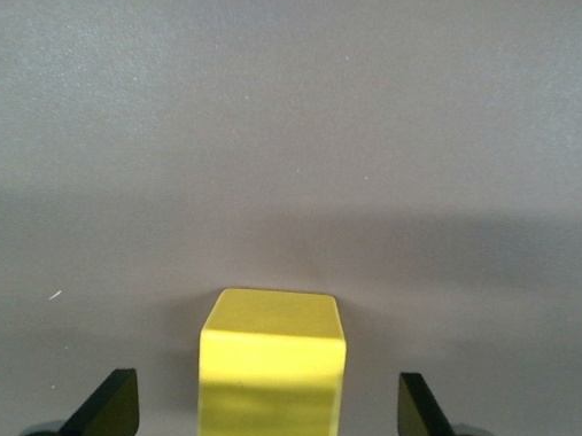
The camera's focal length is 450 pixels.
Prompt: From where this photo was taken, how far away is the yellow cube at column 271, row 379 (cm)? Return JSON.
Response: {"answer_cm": 15.3}

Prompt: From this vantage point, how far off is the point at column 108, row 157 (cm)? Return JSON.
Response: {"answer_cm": 18.8}

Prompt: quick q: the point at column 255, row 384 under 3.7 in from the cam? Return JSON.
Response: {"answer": false}

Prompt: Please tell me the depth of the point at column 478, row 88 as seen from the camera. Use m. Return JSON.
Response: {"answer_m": 0.182}

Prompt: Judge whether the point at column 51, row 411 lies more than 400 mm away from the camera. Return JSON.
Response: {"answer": false}

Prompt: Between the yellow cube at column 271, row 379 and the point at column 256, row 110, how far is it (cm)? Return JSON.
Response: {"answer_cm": 10.5}

